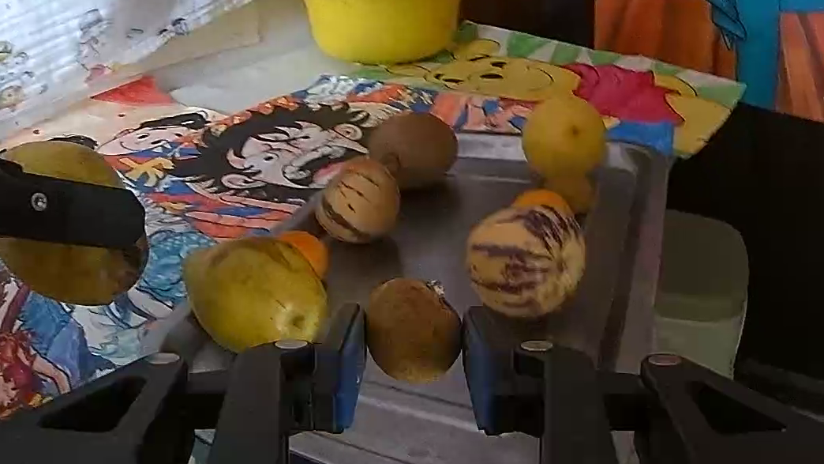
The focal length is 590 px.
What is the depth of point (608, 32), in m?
0.87
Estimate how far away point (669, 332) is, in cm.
67.8
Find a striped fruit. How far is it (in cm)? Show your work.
Location: (527, 254)
Edges: (467, 262), (585, 262)
Size in the image = 585 − 467 = 118 px
Actual size ≈ 5.1 cm
Distance = focal length × actual size ÷ size in the image = 590 × 5.1 ÷ 118 = 25.5 cm
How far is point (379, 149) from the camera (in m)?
0.37
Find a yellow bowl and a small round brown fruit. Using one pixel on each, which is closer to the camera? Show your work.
Yellow bowl: at (400, 21), depth ≈ 60.6 cm
Small round brown fruit: at (413, 328), depth ≈ 13.2 cm
Compare the depths: 13.2 < 60.6
Closer: small round brown fruit
